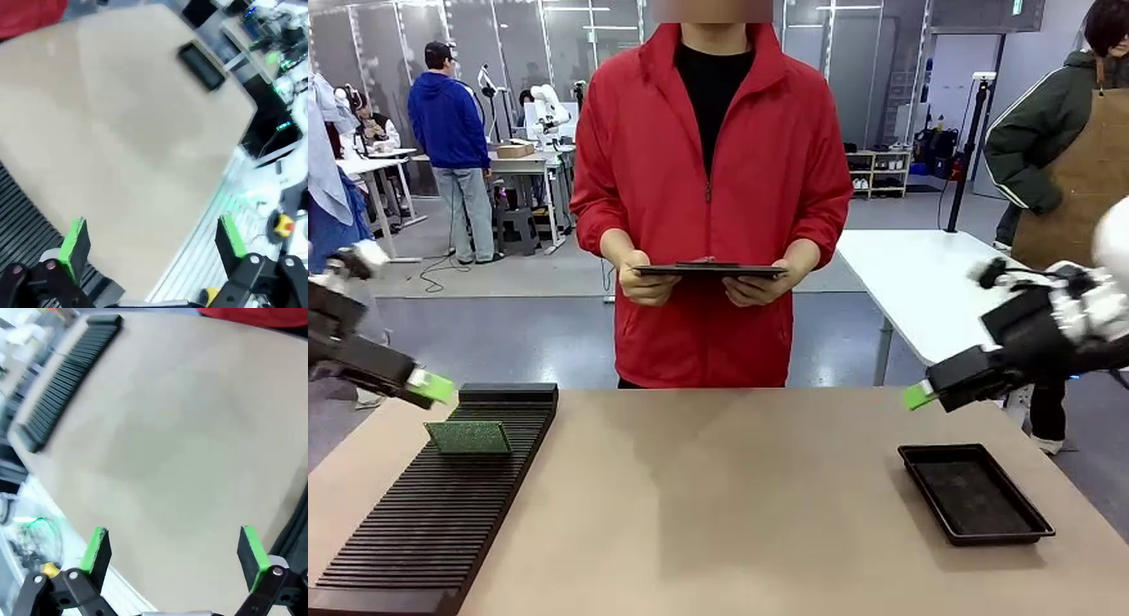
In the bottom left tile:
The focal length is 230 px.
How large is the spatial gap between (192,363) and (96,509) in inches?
14.71

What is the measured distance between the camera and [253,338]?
0.40 metres

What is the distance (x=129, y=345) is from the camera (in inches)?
22.83

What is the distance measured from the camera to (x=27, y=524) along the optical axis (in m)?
0.77

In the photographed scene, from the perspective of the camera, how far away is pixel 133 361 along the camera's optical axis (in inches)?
21.63

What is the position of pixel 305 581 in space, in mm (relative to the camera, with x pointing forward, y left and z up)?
(76, -66, -52)

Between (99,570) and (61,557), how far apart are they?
70.4cm

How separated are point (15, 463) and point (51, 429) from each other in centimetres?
158.2

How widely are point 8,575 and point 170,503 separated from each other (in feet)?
2.88

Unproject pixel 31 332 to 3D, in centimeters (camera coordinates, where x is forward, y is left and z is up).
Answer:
(141.8, 96.0, 100.0)

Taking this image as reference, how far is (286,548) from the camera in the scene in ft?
0.89

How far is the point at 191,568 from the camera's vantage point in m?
0.34

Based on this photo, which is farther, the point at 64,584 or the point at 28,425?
the point at 28,425

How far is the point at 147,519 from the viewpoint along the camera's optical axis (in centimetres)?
40.8

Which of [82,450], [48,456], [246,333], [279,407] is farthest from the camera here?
[48,456]

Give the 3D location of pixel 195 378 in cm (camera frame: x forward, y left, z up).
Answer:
(44.4, -8.3, 17.1)

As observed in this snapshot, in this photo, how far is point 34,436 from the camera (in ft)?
2.10

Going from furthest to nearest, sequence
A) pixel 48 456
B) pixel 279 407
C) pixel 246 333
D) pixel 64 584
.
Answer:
pixel 48 456 → pixel 246 333 → pixel 279 407 → pixel 64 584

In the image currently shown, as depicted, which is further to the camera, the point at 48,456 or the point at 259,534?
the point at 48,456

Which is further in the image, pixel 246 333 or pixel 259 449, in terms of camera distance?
pixel 246 333

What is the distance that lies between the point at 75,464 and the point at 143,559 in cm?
29.0

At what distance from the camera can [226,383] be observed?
405 millimetres

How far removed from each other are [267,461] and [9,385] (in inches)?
69.32
